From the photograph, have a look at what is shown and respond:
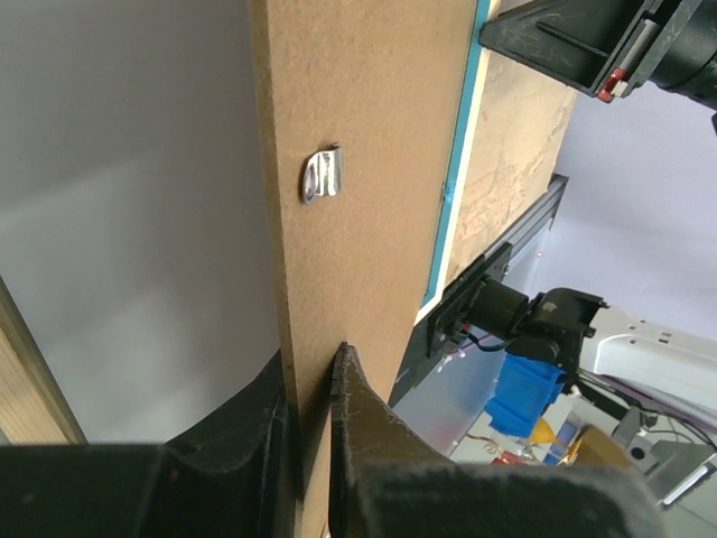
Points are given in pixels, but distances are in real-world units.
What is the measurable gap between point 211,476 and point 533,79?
0.509 metres

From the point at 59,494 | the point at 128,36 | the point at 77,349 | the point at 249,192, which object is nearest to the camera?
the point at 59,494

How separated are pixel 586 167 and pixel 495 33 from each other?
0.496 m

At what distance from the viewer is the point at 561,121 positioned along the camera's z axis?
612 mm

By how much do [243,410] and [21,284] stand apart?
0.123 m

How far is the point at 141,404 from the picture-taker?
0.233 m

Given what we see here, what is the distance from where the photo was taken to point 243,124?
0.212 meters

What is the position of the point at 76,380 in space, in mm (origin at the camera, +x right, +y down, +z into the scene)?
(-119, 47, 197)

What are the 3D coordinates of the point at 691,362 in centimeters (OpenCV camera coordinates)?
(31.2, 8.8, 45.5)

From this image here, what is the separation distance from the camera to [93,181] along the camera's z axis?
0.552 feet

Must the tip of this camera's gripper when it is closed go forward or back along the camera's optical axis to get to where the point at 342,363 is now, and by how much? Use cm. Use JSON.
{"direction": "back", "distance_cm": 2.8}

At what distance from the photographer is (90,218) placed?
0.567ft

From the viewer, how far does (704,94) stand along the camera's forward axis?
1.052 ft

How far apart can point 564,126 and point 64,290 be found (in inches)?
24.24

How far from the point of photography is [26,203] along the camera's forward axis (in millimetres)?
153

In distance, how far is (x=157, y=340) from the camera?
224mm

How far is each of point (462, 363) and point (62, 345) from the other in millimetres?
607

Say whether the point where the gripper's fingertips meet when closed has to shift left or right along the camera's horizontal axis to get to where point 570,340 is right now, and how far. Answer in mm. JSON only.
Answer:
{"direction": "right", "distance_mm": 238}

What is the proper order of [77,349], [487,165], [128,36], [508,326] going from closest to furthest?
[128,36] → [77,349] → [487,165] → [508,326]

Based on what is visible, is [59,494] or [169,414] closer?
[59,494]

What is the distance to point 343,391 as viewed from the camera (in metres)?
0.101

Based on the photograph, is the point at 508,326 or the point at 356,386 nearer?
the point at 356,386

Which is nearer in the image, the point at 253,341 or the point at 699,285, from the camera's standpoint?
the point at 253,341

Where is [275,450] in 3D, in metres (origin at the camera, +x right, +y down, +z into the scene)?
(-0.012, 0.027, 0.071)

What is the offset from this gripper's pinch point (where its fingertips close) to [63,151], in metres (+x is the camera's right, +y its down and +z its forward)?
(-0.086, -0.065, 0.008)

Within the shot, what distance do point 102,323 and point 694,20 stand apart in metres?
0.357

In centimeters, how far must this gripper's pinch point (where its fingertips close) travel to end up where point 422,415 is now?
55.9
